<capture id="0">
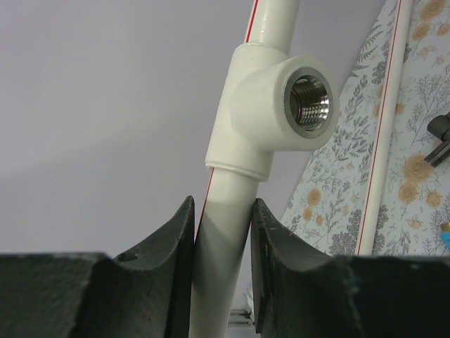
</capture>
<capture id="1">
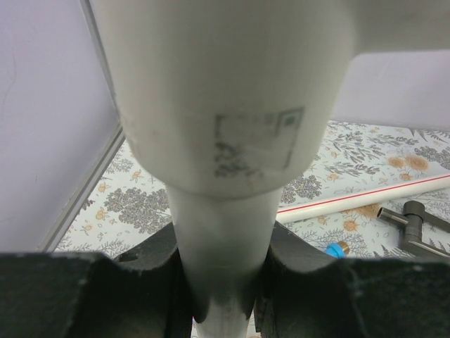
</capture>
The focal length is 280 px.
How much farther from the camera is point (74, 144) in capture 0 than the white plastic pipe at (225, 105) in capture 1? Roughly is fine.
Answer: 43 centimeters
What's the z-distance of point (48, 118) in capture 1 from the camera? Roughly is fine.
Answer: 45 centimeters
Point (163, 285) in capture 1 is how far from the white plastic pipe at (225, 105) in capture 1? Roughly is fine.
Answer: 4 centimeters
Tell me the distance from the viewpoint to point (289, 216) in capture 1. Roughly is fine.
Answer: 45 centimeters
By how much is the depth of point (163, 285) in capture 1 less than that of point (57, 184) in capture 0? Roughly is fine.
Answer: 43 centimeters
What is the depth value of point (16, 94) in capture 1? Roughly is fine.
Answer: 39 centimeters
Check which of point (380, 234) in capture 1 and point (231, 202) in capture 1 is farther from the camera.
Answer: point (380, 234) in capture 1
